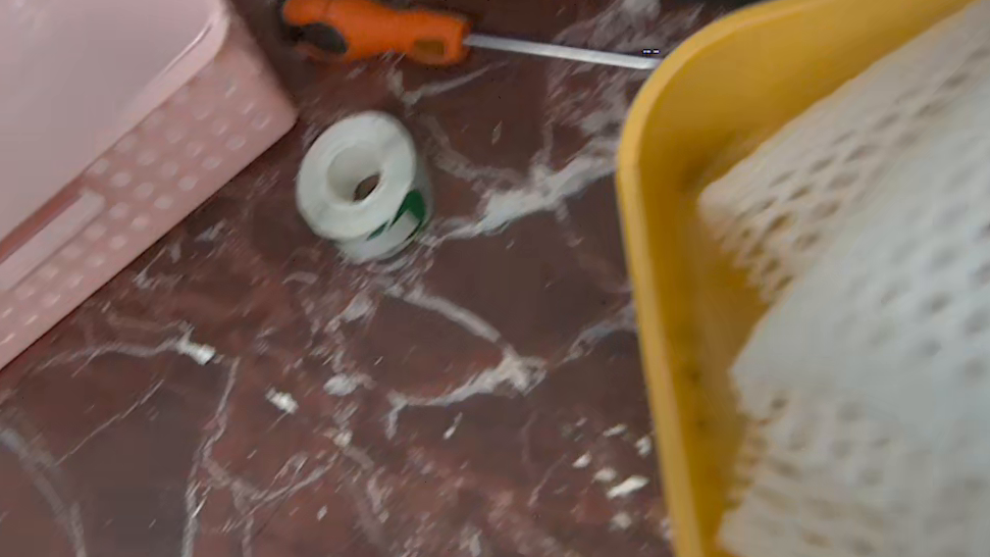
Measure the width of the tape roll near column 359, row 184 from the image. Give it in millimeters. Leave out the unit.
55

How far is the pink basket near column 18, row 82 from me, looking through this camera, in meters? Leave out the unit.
0.443

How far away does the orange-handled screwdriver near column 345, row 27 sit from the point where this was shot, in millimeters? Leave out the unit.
323

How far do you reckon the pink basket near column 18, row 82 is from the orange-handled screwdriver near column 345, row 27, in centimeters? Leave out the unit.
24.9

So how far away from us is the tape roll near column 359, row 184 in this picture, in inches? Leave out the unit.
11.9

